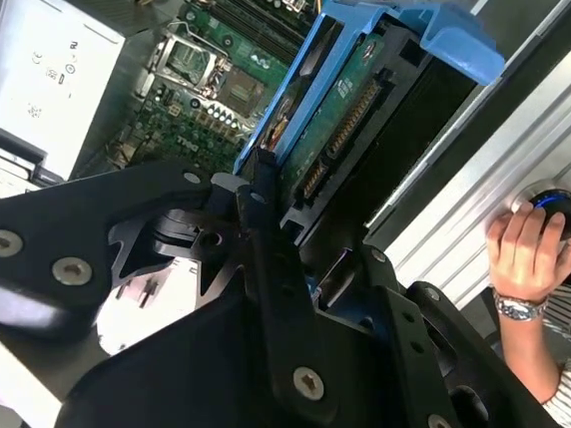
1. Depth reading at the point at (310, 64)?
17.9 cm
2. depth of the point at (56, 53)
27.0 cm
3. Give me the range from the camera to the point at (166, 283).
58.0 cm
